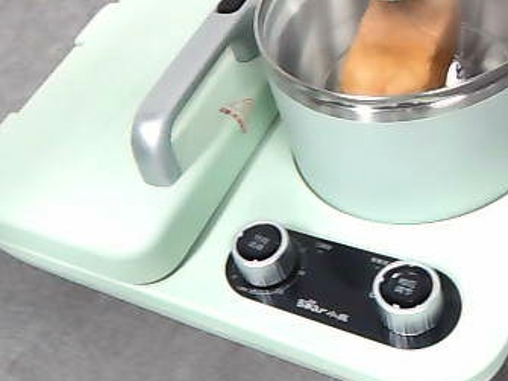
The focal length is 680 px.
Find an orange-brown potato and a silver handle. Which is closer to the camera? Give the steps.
Orange-brown potato: at (405, 43), depth ≈ 34.9 cm
Silver handle: at (228, 28), depth ≈ 41.5 cm
Comparison: 34.9 < 41.5
Answer: orange-brown potato
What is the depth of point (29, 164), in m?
0.453
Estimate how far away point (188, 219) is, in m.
0.406
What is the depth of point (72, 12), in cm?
72.3
